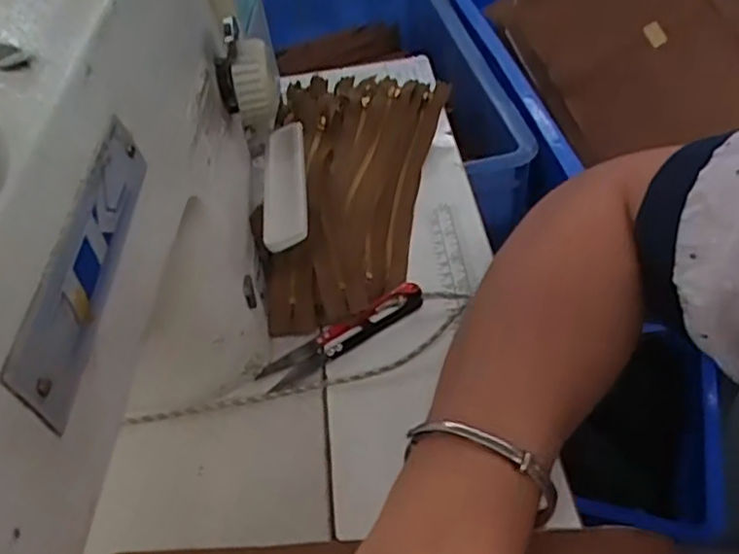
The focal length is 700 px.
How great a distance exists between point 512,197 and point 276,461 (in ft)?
1.260

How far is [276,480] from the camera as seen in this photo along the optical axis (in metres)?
0.348

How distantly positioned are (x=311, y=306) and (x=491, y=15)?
0.593 metres

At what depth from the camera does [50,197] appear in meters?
0.183

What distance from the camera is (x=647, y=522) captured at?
0.710m

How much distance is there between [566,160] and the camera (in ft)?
2.001

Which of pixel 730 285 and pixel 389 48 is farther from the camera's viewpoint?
pixel 389 48

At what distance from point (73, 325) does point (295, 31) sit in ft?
2.864

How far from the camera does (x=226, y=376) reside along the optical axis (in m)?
0.376

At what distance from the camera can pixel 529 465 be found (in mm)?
264

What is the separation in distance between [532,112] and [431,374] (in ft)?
1.260

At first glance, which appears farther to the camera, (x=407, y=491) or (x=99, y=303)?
(x=407, y=491)

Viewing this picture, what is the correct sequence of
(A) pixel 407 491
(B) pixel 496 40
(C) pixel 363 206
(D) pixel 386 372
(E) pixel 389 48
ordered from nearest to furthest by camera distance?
(A) pixel 407 491
(D) pixel 386 372
(C) pixel 363 206
(B) pixel 496 40
(E) pixel 389 48

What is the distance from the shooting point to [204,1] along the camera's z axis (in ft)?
1.214

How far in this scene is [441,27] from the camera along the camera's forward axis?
838 mm

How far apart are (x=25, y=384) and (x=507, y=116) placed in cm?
60.0

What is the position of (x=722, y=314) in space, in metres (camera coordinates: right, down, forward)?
(0.139, 0.015, 0.274)

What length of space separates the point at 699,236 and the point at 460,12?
642mm

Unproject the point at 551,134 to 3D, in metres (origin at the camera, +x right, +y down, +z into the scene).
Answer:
(0.172, -0.134, 0.656)

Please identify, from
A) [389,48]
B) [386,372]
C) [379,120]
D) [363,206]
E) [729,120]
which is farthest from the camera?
[389,48]

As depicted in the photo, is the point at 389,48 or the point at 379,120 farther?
the point at 389,48

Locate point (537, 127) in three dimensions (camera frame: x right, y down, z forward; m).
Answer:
(0.159, -0.141, 0.659)

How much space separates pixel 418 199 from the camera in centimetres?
48.6
